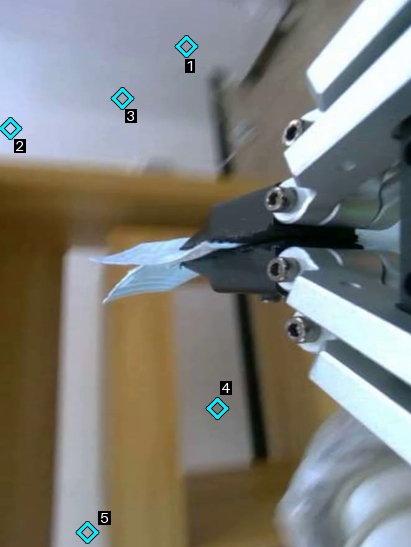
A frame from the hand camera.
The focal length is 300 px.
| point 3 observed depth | 62.4 inches |
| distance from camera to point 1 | 45.7 inches |
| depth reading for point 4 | 45.9 inches |
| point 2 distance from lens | 55.2 inches |
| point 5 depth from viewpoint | 36.9 inches |
